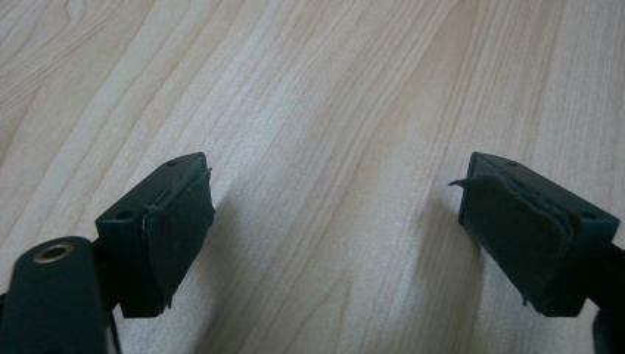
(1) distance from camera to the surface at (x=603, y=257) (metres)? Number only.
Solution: 0.061
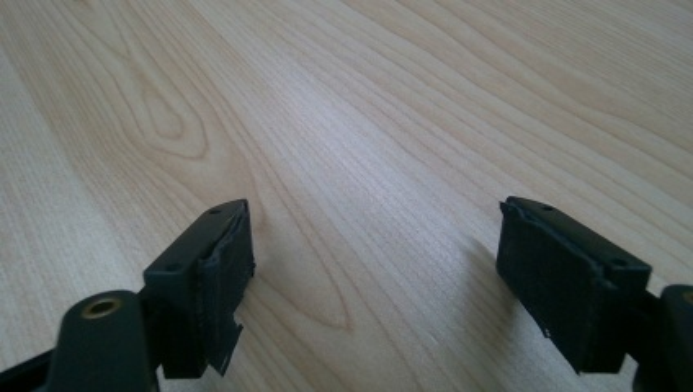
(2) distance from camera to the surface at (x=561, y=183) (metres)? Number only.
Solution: 0.128
